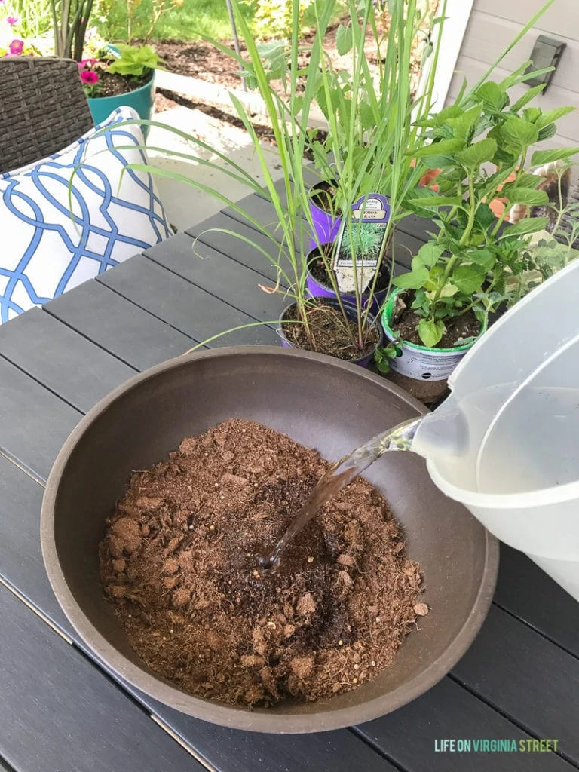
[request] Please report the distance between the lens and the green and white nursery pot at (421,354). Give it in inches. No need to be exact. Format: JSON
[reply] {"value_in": 31}
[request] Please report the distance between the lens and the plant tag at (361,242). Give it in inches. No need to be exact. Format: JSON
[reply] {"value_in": 31}
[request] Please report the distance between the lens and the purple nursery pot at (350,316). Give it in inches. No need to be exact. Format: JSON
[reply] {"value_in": 34}
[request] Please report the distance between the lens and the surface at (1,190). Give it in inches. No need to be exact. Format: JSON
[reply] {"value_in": 41}
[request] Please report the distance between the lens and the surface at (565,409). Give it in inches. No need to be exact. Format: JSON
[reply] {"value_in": 26}
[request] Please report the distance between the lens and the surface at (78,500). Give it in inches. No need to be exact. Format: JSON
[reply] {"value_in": 27}
